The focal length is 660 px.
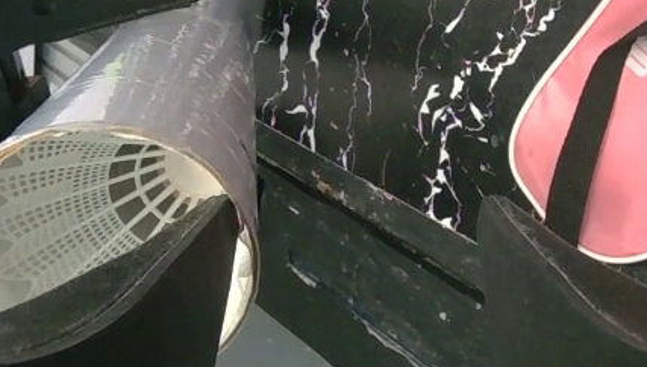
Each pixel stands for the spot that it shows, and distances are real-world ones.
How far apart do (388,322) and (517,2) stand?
239 millimetres

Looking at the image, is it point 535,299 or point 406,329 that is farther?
point 406,329

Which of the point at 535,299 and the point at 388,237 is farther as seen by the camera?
the point at 388,237

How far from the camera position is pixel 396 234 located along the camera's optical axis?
0.463 meters

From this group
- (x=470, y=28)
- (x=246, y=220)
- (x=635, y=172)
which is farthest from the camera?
(x=470, y=28)

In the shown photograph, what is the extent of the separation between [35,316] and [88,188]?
0.113m

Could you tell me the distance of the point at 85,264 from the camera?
193 mm

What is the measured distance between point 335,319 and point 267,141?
148 mm

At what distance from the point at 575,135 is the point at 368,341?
236mm

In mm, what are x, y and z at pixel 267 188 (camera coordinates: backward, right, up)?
(-544, -45, -3)

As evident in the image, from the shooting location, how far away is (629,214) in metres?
0.310

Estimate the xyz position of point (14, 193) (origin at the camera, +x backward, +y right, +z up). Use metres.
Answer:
(-0.165, -0.075, -0.002)

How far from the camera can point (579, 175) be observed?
0.317 meters

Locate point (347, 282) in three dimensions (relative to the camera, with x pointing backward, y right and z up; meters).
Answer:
(-0.494, 0.019, -0.073)

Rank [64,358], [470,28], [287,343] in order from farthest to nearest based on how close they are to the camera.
1. [287,343]
2. [470,28]
3. [64,358]

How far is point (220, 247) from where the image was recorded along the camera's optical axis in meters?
0.133

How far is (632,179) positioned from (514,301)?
229 millimetres

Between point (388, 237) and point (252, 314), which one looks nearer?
point (388, 237)

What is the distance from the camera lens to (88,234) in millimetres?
194

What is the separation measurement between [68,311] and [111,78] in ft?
0.387

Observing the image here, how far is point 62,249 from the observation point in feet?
0.610

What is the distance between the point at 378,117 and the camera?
441 millimetres

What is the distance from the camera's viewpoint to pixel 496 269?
0.414ft
